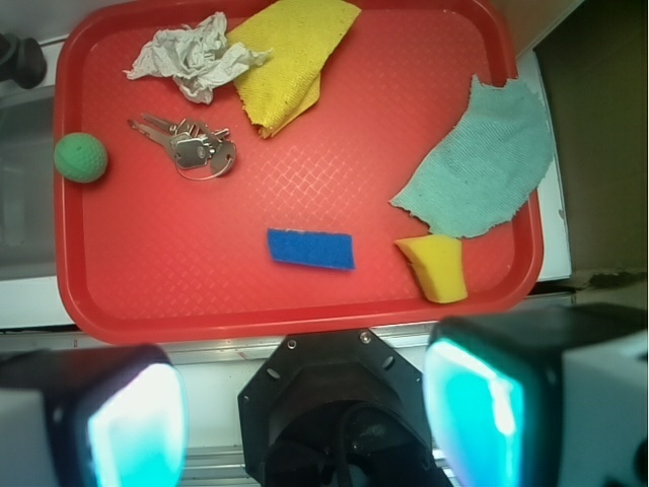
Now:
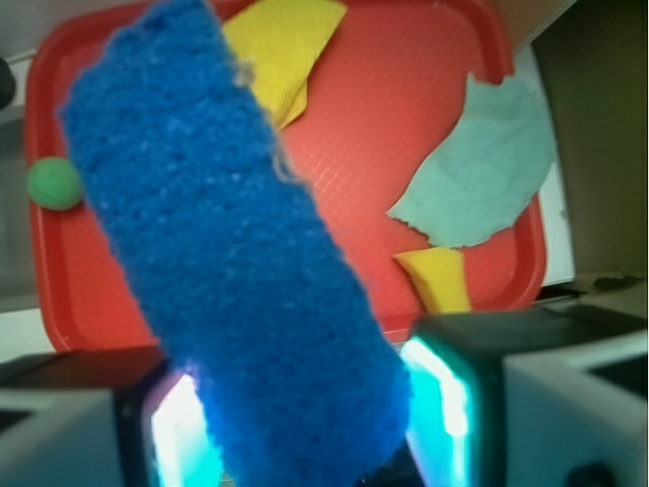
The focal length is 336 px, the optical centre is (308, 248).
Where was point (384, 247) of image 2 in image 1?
[386, 233]
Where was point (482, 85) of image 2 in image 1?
[486, 86]
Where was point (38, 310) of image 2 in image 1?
[53, 278]
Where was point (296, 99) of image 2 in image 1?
[309, 91]
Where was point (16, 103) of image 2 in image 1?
[46, 83]
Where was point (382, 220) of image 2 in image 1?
[386, 208]
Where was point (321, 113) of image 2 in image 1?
[333, 105]
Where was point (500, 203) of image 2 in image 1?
[499, 197]
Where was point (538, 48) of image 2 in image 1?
[541, 54]
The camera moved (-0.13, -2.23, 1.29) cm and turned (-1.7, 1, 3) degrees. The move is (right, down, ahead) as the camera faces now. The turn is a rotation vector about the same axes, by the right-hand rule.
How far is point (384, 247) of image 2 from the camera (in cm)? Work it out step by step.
Match in image 1: (386, 233)
Lens distortion: small
With the camera's turn undone = (386, 233) rotated by (1.7, -1, -3) degrees = (379, 219)
Shift in y = 219 - 247 = -28 px
Pixels from centre = 219 - 248 = -29 px
Depth = (focal length * move down - pixels from centre * move ahead) / shift = (336 * (-2.23) - (-29) * 1.29) / (-28) = (-749.28 - (-37.41)) / (-28) = -711.87 / (-28) = 25.4 cm
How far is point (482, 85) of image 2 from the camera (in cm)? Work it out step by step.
Match in image 1: (486, 86)
Lens distortion: too large to triangulate
Depth ~ 25.7 cm
